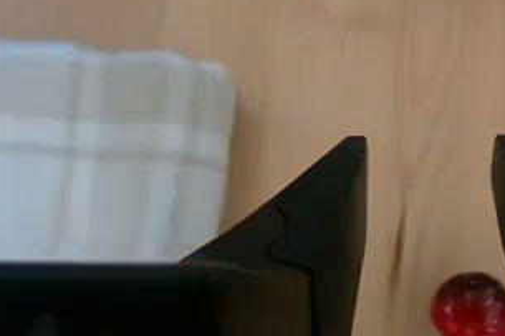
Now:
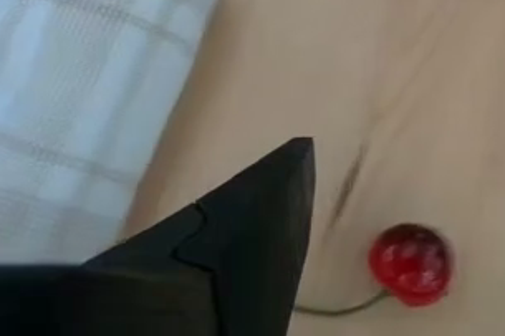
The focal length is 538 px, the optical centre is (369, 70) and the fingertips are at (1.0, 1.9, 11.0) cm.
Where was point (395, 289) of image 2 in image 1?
out of view
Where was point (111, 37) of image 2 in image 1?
[149, 175]
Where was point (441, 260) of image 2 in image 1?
[500, 303]
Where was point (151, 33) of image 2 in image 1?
[181, 163]
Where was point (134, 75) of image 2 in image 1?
[176, 204]
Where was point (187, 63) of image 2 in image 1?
[221, 178]
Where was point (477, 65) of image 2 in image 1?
[492, 98]
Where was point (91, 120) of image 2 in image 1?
[152, 249]
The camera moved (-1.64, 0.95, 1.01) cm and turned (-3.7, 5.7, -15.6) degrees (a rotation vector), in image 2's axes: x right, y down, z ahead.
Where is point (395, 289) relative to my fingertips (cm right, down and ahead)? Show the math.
Same point in image 1: out of view, so can't triangulate
Depth ≈ 15.3 cm
Right of the camera = (x - centre x) × depth / focal length = (395 - 369) × 15.3 / 538 = 0.7 cm
Down from the camera = (y - centre y) × depth / focal length = (289 - 70) × 15.3 / 538 = 6.2 cm
Offset = (right, down, depth) - fingertips = (0.7, 6.2, 15.3) - (1.0, 1.9, 11.0) = (-0.3, 4.3, 4.3) cm
Would the fingertips close on that exact spot? no
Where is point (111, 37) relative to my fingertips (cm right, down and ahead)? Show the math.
Same point in image 1: (149, 175)
Lens distortion: small
Corrected for the turn = (149, 175) rotated by (3.7, -5.7, 15.6) degrees = (69, 71)
Shift in x = 69 - 111 = -42 px
Pixels from centre = 69 - 369 = -300 px
Depth = (focal length × move right - pixels from centre × move ahead) / shift = (538 × (-1.64) - (-300) × 1.01) / (-42) = (-882.32 - (-303)) / (-42) = -579.32 / (-42) = 13.8 cm
Right of the camera = (x - centre x) × depth / focal length = (111 - 369) × 13.8 / 538 = -6.6 cm
Down from the camera = (y - centre y) × depth / focal length = (37 - 70) × 13.8 / 538 = -0.8 cm
Offset = (right, down, depth) - fingertips = (-6.6, -0.8, 13.8) - (1.0, 1.9, 11.0) = (-7.6, -2.7, 2.8) cm
Would the fingertips close on that exact spot? no
